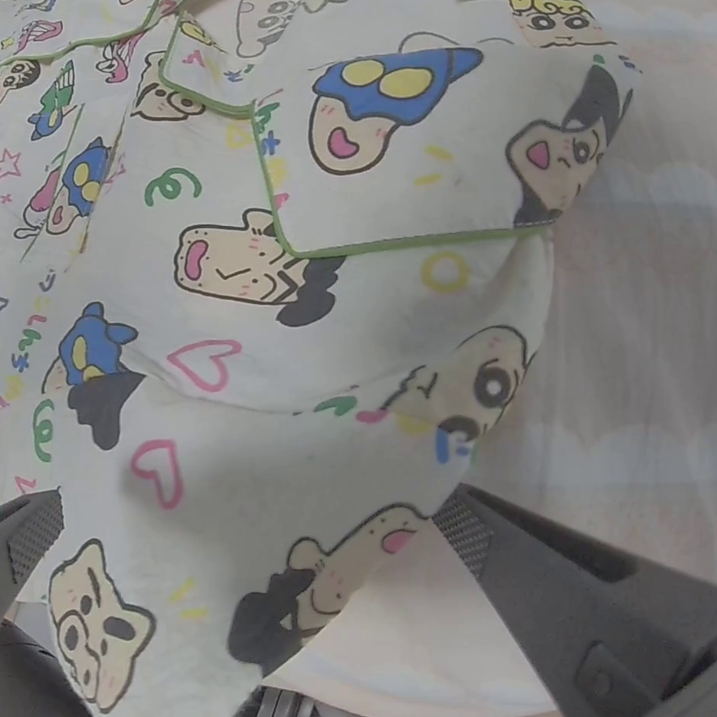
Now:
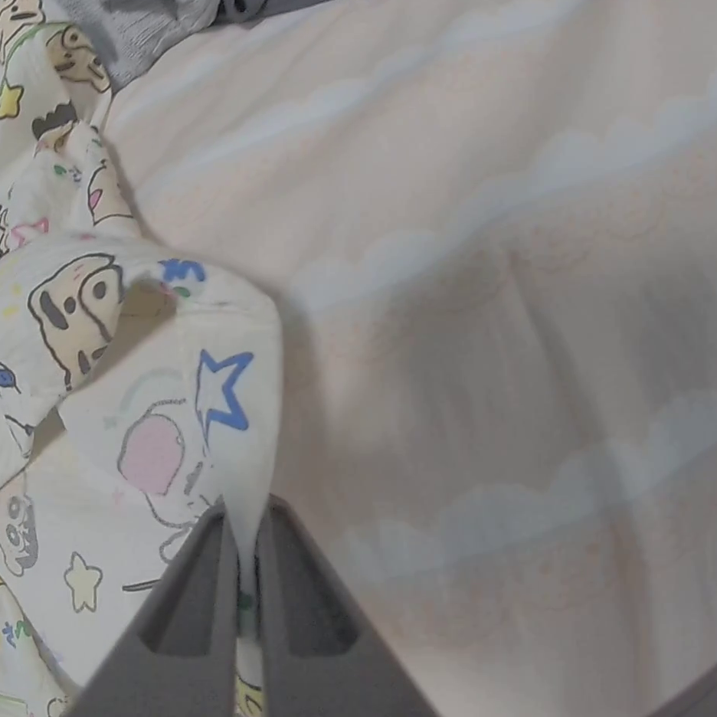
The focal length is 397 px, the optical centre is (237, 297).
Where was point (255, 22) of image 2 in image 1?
out of view
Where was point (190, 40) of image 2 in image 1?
out of view
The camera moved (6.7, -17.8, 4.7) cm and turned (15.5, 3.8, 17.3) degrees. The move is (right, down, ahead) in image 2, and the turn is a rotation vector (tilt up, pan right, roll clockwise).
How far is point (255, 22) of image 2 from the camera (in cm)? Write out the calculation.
In image 1: out of view, so can't triangulate
Depth by eye ≈ 18.7 cm
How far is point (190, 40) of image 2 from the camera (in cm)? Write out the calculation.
In image 1: out of view, so can't triangulate
Depth by eye ≈ 20.9 cm
